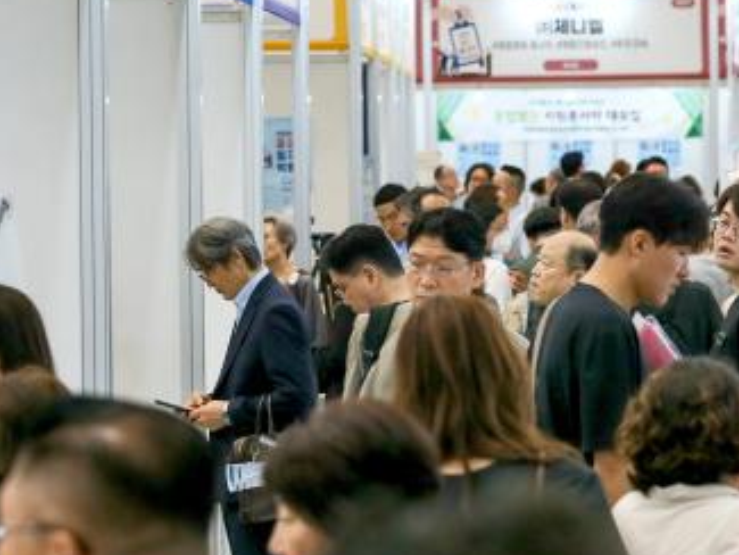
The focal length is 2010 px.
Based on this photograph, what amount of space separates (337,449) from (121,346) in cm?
456

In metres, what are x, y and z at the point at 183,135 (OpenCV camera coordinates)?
(-0.63, -0.48, 6.80)

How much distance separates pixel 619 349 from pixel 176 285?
3.10m

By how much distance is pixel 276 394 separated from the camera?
5.52 meters

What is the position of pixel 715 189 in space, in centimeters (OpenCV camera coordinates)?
(348, -88, 2014)

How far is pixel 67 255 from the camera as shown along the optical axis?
5.58 meters

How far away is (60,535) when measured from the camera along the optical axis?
1.99m

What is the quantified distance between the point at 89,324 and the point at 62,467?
3.57 meters

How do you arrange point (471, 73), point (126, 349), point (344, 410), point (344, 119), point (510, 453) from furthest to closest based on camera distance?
point (471, 73) → point (344, 119) → point (126, 349) → point (510, 453) → point (344, 410)

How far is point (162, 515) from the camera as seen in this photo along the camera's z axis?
202 cm

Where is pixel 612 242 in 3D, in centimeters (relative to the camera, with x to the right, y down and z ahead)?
(49, -7, 404)

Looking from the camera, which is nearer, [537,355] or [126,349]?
[537,355]

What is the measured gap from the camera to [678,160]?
22362 mm

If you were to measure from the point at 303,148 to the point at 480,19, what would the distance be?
34.7 feet

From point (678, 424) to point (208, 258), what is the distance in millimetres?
2766

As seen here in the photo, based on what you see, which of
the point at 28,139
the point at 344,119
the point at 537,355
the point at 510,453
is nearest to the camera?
the point at 510,453

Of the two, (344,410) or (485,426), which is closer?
(344,410)

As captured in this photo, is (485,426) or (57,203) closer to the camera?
(485,426)

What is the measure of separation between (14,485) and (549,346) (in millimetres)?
2008

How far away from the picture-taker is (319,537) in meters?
2.34

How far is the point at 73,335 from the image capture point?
18.7 feet

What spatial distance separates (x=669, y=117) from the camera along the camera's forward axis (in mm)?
22229

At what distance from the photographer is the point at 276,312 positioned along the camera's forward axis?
5.54m
